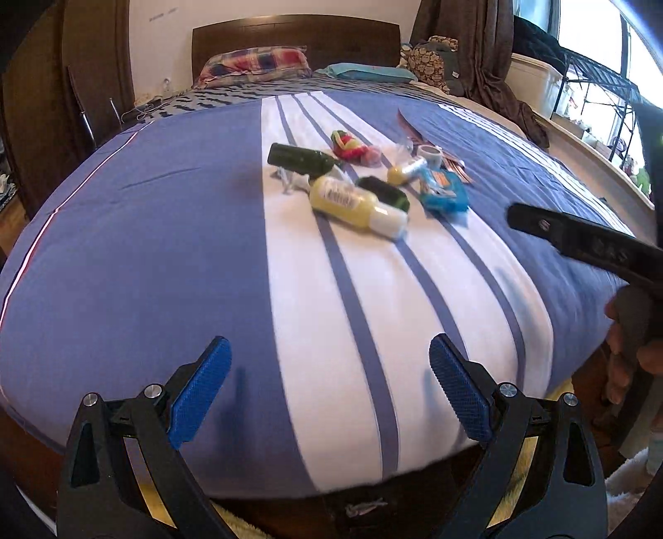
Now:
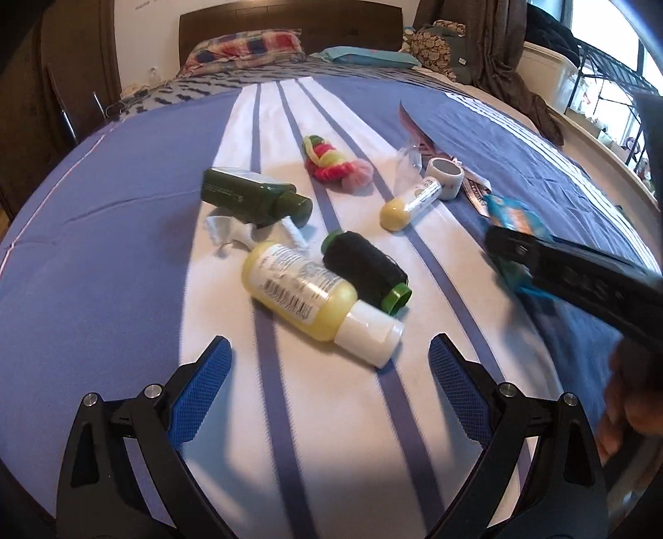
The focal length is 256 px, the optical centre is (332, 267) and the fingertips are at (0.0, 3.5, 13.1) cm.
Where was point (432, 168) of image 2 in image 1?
[420, 150]
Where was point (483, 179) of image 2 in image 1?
[458, 159]
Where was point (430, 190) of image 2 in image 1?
[419, 162]
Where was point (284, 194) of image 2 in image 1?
[328, 159]
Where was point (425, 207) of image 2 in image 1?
[416, 172]
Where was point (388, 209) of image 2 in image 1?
[391, 171]
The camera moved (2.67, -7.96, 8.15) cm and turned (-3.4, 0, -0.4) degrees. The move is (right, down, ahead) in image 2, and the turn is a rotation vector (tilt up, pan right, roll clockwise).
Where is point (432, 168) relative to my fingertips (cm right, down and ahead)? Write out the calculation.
Same point in image 1: (420, 150)
Lens distortion: too large to triangulate
Depth ≈ 19.2 cm
Right of the camera ≈ 8.4 cm
Down from the camera ≈ -8.4 cm
Offset = (right, down, depth) - fingertips = (8.4, -8.4, 19.2) - (0.0, 3.5, 13.1) = (8.4, -11.9, 6.1) cm
Would closing now pinch that exact spot? no
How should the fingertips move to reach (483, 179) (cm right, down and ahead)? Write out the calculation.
Same point in image 1: (458, 159)
Lens distortion: too large to triangulate
Depth ≈ 20.2 cm
Right of the camera ≈ 14.3 cm
Down from the camera ≈ -8.3 cm
Offset = (right, down, depth) - fingertips = (14.3, -8.3, 20.2) - (0.0, 3.5, 13.1) = (14.3, -11.8, 7.1) cm
Would closing now pinch that exact spot? no
